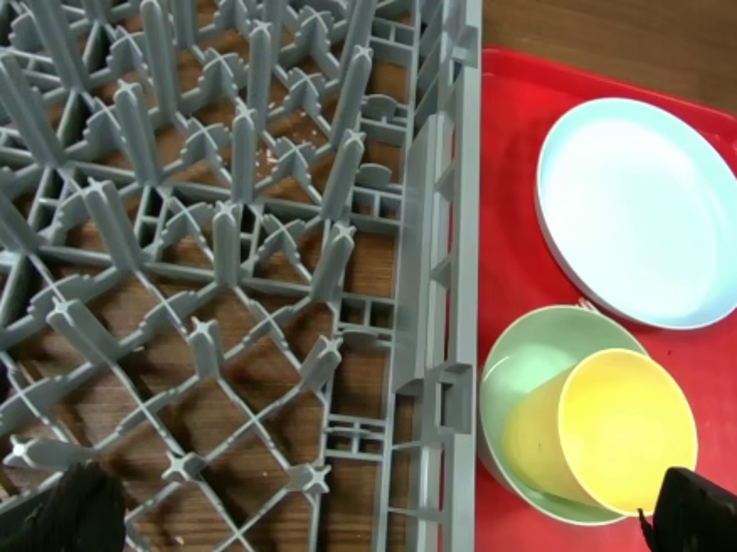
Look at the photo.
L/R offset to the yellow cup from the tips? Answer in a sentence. The left/right displacement of the yellow cup relative to the tool tip is 4.7 inches to the right.
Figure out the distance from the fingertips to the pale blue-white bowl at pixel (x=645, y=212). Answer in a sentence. Measured from the fingertips, the pale blue-white bowl is 15.2 inches away.
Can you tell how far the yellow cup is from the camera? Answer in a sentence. Seen from the camera, the yellow cup lies at a depth of 12.2 inches.
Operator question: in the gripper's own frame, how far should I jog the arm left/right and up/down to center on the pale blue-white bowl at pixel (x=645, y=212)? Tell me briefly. You'd move 7.6 inches to the right and 1.8 inches down.
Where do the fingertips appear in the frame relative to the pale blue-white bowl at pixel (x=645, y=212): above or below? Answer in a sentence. The fingertips appear below the pale blue-white bowl at pixel (x=645, y=212) in the frame.
